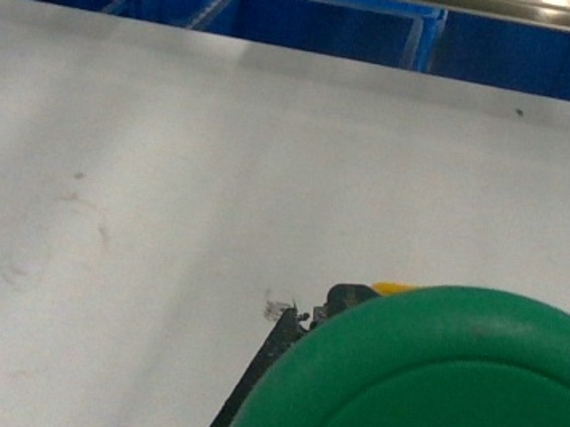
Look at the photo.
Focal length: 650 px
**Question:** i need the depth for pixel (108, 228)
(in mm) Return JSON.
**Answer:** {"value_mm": 382}

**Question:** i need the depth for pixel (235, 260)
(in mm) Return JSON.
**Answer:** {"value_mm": 366}

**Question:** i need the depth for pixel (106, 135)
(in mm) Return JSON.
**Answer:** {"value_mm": 438}

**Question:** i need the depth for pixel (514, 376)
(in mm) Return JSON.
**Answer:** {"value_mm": 63}

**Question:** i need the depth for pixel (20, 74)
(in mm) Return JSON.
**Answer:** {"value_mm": 481}

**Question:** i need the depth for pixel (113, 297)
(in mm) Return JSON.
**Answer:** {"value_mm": 349}

